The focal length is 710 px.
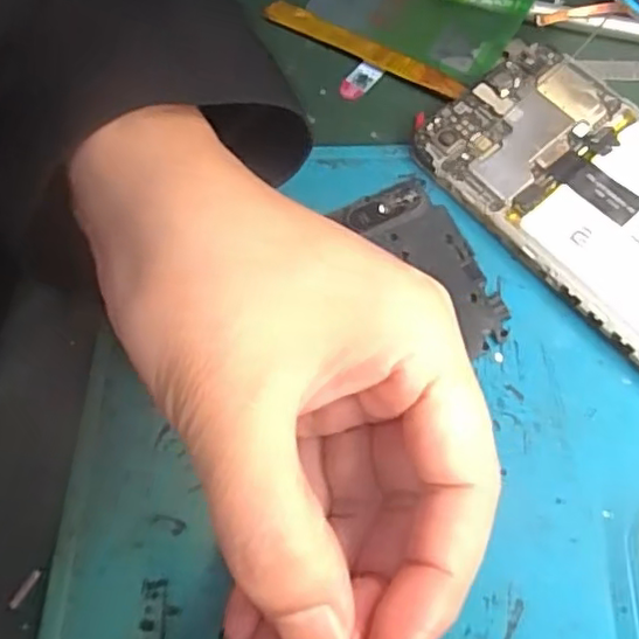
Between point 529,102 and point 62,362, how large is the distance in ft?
0.606

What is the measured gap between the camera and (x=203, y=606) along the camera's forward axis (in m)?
0.218

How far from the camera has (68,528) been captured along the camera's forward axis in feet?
0.752

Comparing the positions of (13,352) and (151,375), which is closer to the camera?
(151,375)

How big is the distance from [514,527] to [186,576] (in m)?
0.093

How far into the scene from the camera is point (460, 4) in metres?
0.279

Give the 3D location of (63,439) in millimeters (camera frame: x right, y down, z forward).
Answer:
(-77, 35, 240)

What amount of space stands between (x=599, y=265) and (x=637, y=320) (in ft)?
0.068

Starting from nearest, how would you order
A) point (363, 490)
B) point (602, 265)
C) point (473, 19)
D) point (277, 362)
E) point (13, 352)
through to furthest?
1. point (277, 362)
2. point (363, 490)
3. point (602, 265)
4. point (13, 352)
5. point (473, 19)

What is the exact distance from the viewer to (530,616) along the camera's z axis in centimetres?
20.6

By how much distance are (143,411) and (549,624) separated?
13.1cm

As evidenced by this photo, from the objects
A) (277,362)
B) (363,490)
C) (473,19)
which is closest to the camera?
(277,362)

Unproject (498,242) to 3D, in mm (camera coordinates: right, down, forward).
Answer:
(62, -27, 241)

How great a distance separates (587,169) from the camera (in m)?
0.235

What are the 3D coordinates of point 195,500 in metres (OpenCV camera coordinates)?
(-0.035, 0.051, 0.227)

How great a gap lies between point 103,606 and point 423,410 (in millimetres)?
111

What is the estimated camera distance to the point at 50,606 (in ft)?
0.732

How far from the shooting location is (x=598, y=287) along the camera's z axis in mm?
222

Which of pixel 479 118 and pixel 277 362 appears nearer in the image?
pixel 277 362

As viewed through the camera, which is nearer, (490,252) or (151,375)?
(151,375)

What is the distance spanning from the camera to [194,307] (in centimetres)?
15.9

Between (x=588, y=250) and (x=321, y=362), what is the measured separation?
109 mm

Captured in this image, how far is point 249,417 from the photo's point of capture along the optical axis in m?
0.158
